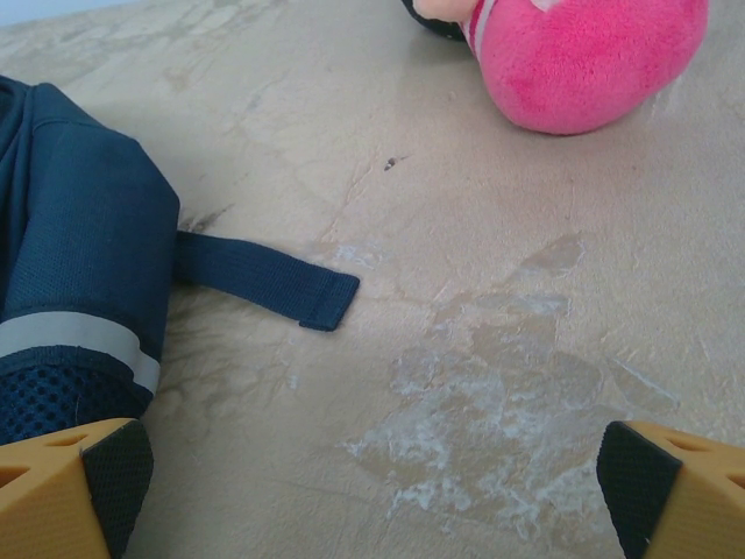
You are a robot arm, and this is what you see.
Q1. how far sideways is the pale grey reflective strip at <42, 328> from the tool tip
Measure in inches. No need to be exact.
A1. Left 4 inches.

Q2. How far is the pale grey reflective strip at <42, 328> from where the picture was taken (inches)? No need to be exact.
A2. 5 inches.

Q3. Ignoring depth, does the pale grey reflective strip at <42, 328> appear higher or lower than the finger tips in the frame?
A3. Higher.

